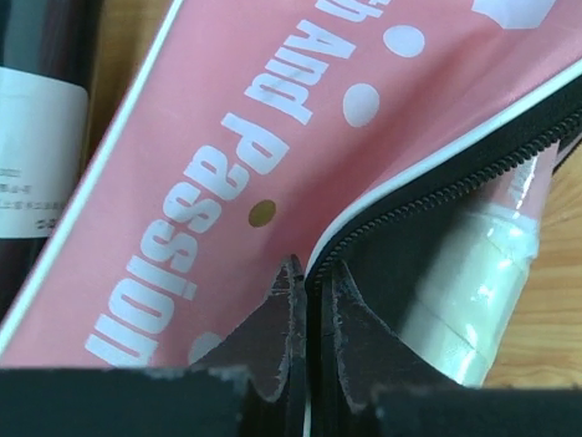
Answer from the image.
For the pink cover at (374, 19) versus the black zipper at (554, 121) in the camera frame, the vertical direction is up.
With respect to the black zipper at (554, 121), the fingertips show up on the left side of the frame.
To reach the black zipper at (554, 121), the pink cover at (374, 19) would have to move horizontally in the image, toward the right.
